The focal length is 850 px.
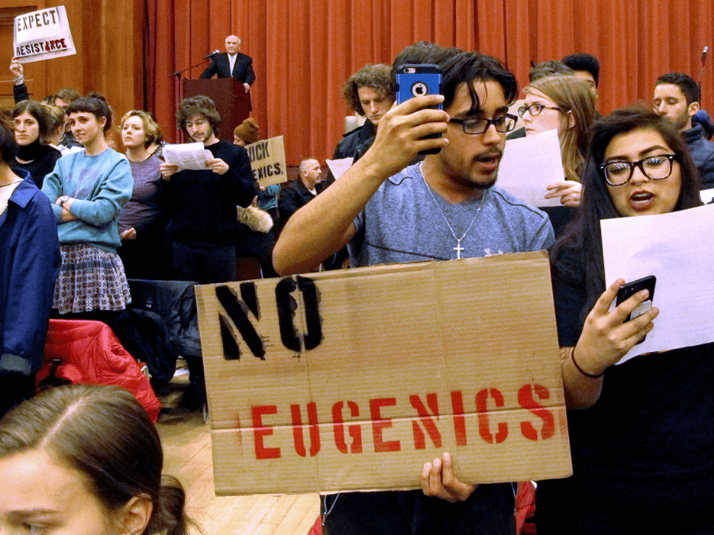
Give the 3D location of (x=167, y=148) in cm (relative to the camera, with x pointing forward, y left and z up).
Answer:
(465, 102, 64)

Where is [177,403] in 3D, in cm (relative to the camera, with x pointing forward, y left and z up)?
(469, 98, -74)

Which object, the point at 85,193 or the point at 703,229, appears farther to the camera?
the point at 85,193

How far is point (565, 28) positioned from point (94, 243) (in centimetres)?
575

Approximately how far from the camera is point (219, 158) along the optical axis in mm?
4798

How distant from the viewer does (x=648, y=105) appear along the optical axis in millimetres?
1573

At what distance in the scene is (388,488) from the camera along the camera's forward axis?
1264 millimetres

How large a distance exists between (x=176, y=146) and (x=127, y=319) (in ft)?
3.24

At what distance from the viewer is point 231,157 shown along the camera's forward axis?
4.85 meters

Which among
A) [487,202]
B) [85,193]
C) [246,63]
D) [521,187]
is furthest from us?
[246,63]

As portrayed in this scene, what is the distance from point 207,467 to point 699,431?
2629 mm

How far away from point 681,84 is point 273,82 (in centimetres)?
601

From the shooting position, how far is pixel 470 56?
1.51 meters

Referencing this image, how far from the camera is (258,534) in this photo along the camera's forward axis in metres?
2.96

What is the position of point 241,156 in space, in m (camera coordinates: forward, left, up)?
(4.90, 0.66, 0.64)

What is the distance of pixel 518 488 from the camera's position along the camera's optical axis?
8.09 feet

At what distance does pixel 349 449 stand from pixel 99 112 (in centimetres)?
332

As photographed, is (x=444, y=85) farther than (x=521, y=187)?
No

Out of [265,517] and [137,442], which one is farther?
[265,517]

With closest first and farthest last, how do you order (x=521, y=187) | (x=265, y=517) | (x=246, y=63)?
(x=521, y=187), (x=265, y=517), (x=246, y=63)

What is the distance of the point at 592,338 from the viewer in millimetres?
1251

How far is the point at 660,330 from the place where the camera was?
1309 millimetres

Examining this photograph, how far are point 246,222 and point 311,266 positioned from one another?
13.3 ft
